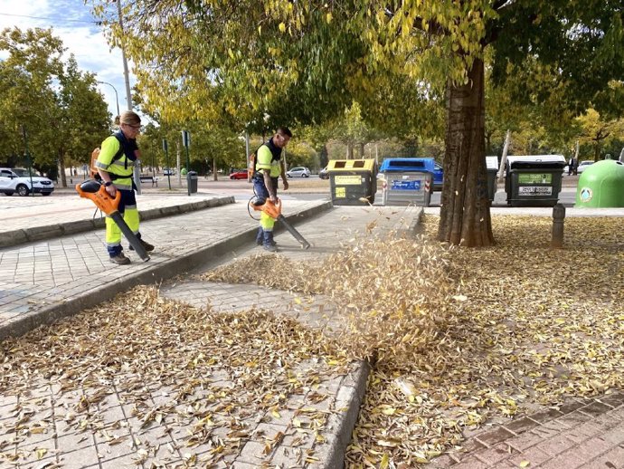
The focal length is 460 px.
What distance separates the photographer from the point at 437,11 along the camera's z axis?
3842 millimetres

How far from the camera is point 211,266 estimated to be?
5.92 m

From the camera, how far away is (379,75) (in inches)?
260

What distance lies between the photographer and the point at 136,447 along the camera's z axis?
7.14 feet

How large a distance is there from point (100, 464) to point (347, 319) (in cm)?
203

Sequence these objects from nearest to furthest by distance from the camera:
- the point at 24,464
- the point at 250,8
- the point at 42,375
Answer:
the point at 24,464, the point at 42,375, the point at 250,8

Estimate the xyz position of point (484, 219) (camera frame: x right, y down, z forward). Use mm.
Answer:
(2632, -228, 7039)

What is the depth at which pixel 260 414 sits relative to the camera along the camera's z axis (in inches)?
96.8

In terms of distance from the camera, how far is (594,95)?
23.5ft

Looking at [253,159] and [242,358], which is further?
[253,159]

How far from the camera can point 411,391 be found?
288cm

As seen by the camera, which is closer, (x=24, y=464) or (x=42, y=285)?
(x=24, y=464)

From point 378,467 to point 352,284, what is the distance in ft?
7.21

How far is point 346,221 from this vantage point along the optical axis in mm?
10219

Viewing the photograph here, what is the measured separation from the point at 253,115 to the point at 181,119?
1.53 m

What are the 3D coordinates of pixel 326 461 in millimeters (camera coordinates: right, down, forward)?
(63, 1021, 2076)

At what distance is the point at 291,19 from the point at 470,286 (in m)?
3.43

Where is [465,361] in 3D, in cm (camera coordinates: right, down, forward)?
(109, 90, 328)

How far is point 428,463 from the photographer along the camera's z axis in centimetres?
230

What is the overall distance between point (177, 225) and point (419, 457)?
22.8ft

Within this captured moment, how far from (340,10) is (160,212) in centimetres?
619

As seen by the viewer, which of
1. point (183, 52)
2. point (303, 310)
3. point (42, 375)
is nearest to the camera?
point (42, 375)

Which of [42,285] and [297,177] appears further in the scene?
[297,177]
